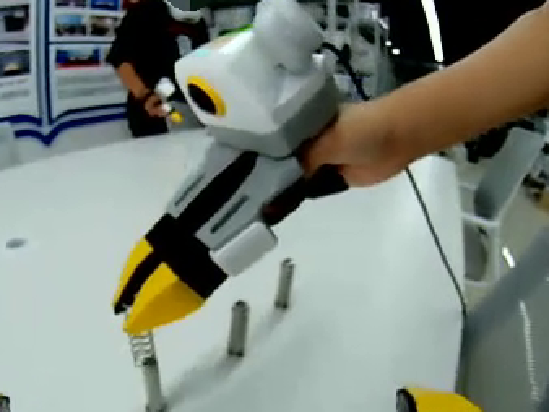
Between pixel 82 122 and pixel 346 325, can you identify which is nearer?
pixel 346 325

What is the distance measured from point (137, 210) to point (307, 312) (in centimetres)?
38.1

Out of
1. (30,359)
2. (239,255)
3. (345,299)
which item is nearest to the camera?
(239,255)

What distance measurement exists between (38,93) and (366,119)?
233.6cm

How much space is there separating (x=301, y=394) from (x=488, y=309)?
259 millimetres

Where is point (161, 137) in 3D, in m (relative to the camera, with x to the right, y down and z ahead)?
(-0.459, -0.294, 1.359)

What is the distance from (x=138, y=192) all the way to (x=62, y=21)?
1.993 meters

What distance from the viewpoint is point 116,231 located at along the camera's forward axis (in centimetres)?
50.5

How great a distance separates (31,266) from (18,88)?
197.7cm

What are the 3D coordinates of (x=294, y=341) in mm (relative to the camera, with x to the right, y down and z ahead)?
(24, 132, 322)

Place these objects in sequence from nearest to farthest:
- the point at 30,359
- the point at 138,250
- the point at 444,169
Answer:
the point at 138,250 < the point at 30,359 < the point at 444,169

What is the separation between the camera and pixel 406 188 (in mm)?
909

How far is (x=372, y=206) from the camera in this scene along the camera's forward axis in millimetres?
732

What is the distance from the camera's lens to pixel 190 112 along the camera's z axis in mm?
1594

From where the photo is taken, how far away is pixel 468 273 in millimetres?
1053

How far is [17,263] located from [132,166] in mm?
548

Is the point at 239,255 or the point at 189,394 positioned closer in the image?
the point at 239,255

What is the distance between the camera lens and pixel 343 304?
0.390 metres

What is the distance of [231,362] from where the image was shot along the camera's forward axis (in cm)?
28.4

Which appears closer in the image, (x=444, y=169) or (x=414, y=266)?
(x=414, y=266)

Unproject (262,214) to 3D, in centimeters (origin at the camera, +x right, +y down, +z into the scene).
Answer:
(-0.6, 0.4, 17.4)

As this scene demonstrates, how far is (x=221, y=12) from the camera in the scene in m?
3.141

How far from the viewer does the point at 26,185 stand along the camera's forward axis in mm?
686
